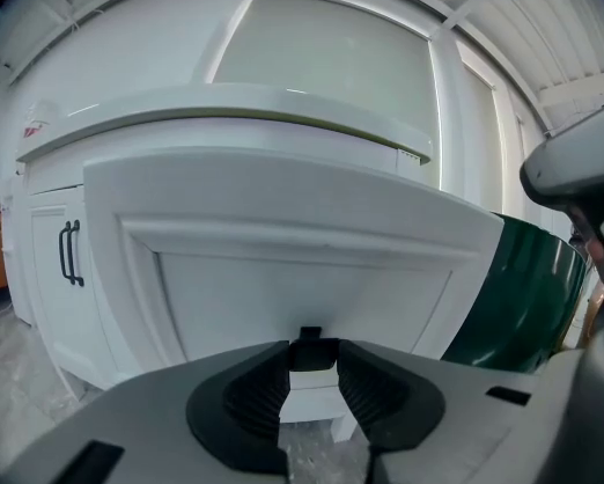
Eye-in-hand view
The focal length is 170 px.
Of the panel at (292, 265) and the spot at (302, 115), which has the smaller depth? Tell me briefly.
=> Closer: the panel at (292, 265)
Of the spot at (358, 149) and the spot at (466, 170), which has the smaller depth? Tell me briefly.
=> Closer: the spot at (358, 149)
Of the spot at (387, 122) and the spot at (260, 192), which has the smaller depth? Tell me briefly.
=> Closer: the spot at (260, 192)
distance camera the spot at (345, 297)
Round it. Tell me briefly.
=> Looks like 0.10 m.
